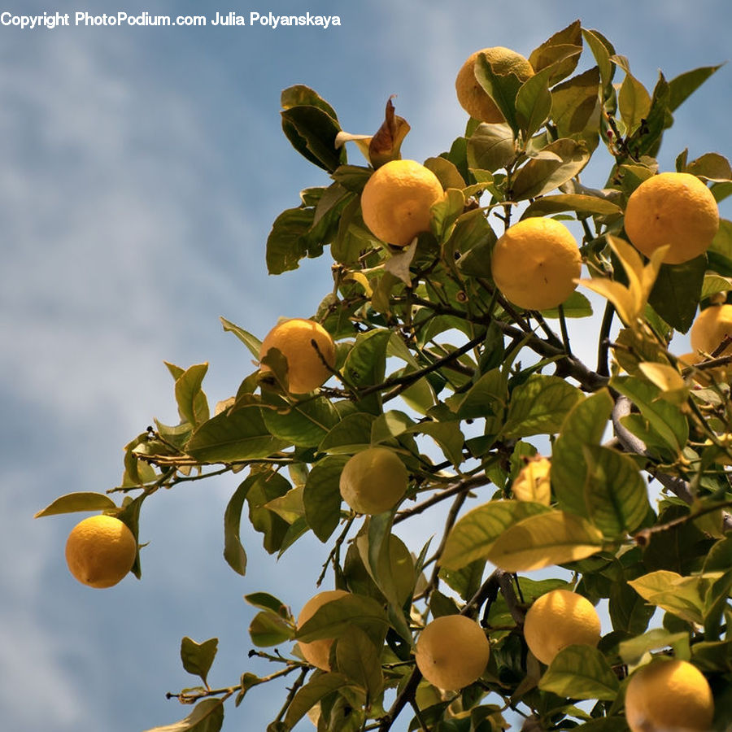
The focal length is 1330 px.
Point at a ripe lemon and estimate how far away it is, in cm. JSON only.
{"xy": [672, 216], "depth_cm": 99.9}
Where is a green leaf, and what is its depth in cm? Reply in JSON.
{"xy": [545, 542], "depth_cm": 79.0}
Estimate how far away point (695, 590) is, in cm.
89.6
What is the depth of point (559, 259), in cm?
97.8
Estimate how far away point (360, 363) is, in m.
1.10
